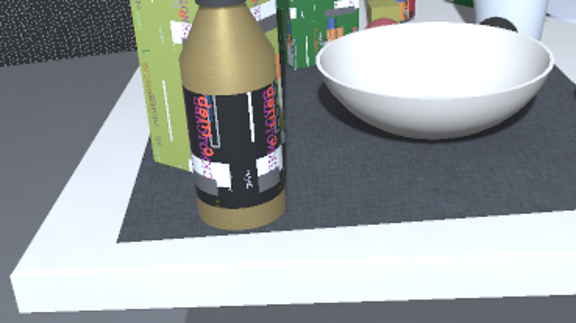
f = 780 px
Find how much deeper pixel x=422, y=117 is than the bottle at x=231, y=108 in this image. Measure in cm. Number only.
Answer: 8.3
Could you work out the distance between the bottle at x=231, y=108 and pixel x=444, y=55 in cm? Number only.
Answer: 27.8
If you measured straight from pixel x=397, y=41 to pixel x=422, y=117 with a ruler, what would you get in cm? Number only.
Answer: 15.6
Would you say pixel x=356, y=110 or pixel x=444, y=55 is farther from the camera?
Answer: pixel x=444, y=55
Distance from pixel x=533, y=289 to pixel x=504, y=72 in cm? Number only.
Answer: 23.2
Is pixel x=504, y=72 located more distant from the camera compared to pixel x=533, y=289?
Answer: Yes
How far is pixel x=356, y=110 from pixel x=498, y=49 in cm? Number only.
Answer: 15.6
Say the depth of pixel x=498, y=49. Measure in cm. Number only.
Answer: 62.9
